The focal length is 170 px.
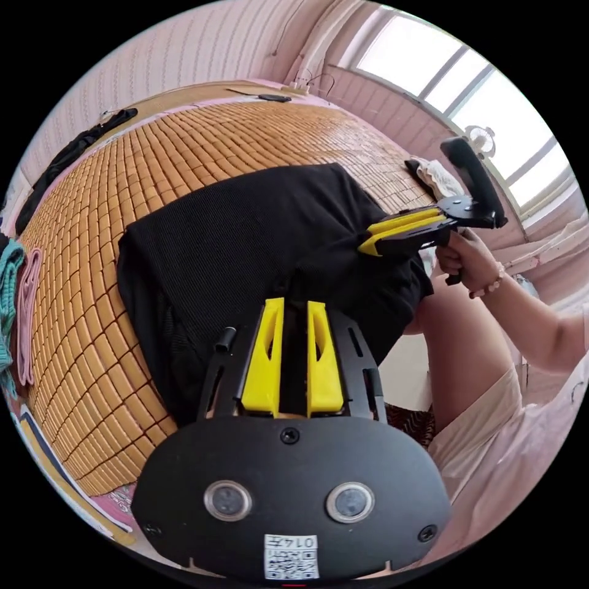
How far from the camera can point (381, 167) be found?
1.701 feet

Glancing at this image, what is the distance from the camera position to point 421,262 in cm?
35.8

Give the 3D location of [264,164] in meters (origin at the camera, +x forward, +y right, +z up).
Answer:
(0.340, -0.078, 0.327)

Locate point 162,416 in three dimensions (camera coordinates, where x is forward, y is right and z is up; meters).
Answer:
(0.153, -0.174, -0.153)

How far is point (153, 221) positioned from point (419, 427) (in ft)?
2.338

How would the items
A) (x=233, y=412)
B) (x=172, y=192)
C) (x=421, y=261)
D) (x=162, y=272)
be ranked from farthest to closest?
(x=421, y=261) → (x=172, y=192) → (x=162, y=272) → (x=233, y=412)

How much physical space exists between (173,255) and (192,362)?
0.444 ft

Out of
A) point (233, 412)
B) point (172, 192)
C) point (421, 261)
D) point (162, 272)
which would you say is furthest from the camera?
point (421, 261)

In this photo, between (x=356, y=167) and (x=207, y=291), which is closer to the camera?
(x=207, y=291)

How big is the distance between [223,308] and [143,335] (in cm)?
11.7

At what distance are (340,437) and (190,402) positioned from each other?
193mm

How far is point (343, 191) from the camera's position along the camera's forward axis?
31.3cm

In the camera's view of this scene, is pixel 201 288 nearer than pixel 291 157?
Yes

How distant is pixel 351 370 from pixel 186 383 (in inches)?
7.53

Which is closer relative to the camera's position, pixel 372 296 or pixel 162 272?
pixel 162 272

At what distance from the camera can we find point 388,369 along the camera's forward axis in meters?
1.070

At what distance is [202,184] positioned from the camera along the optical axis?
0.274 meters

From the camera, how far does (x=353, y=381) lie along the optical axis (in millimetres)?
69

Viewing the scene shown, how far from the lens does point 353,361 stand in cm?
7.8

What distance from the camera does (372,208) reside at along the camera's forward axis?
320 mm

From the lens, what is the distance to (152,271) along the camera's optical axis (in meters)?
0.172

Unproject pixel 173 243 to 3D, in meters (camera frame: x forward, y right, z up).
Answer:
(0.186, -0.160, 0.074)

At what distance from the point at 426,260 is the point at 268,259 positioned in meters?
0.448
